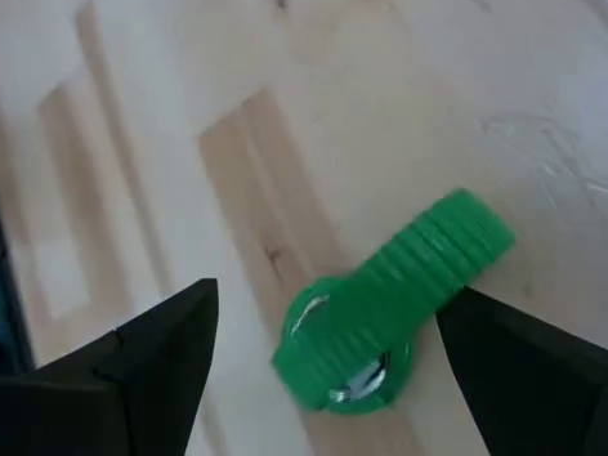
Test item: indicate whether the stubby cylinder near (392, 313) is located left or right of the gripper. Right.
